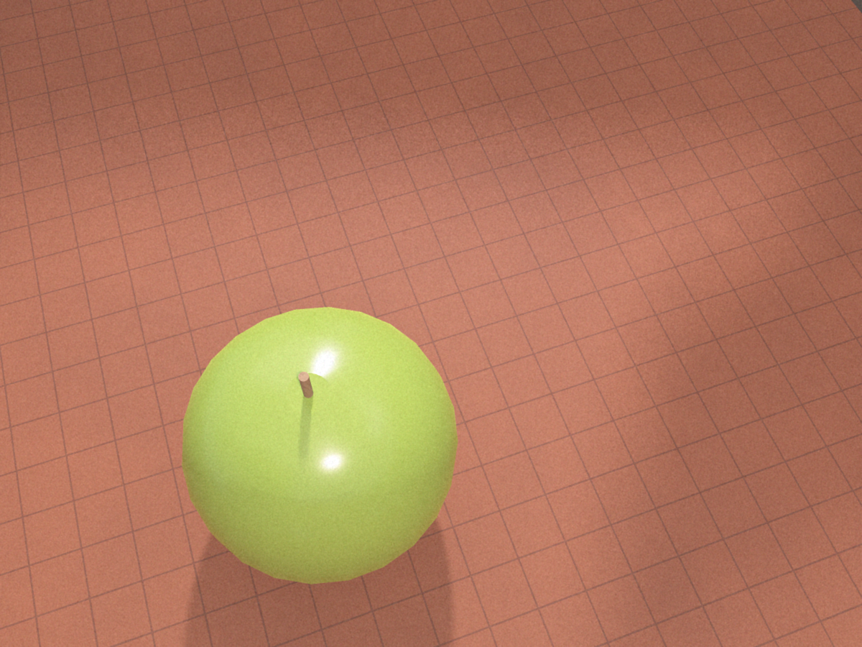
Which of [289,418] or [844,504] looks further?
[844,504]

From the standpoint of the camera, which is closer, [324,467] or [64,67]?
[324,467]

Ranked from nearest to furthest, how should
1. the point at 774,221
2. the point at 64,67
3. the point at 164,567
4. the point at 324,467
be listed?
the point at 324,467 < the point at 164,567 < the point at 774,221 < the point at 64,67

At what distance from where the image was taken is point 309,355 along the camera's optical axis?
0.213 m

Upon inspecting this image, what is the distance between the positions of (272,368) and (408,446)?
1.54 inches

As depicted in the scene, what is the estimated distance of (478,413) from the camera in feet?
0.922

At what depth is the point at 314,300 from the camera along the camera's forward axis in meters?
0.300

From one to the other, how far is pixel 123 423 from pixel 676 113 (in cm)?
24.1

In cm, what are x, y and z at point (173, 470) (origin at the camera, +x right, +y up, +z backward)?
(-8.2, -4.7, -27.0)

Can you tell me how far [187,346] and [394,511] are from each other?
116 mm

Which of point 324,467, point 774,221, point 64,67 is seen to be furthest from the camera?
point 64,67

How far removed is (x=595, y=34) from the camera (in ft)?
1.187

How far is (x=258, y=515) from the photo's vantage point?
0.673 ft

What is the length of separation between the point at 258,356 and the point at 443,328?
0.094 metres

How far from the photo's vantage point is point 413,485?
212 mm

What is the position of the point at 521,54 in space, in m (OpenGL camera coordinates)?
(0.038, 0.113, -0.356)

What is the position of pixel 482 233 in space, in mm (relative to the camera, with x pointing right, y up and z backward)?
(19, 33, -314)

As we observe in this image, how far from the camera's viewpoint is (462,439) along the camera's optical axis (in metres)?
0.277

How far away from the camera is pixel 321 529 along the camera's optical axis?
0.672 feet

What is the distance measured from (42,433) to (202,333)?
6.0 cm

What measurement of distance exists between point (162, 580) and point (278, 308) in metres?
0.097

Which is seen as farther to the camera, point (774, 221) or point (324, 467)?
point (774, 221)

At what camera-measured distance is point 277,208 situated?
1.042 ft
